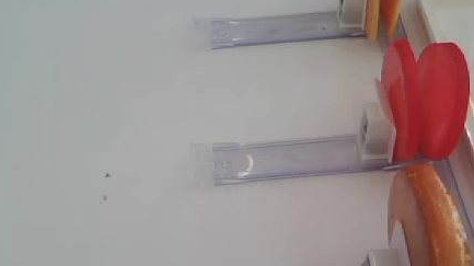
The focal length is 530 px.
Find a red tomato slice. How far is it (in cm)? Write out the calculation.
Location: (441, 72)
Edge pixels: (443, 43), (443, 158)
Size in pixels = 158 − 43 = 115 px
Physical size ≈ 7.4 cm
Distance = focal length × physical size ÷ size in pixels = 530 × 7.4 ÷ 115 = 34.1 cm
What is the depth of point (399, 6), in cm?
44.3
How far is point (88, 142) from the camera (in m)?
0.41
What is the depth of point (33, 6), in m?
0.51
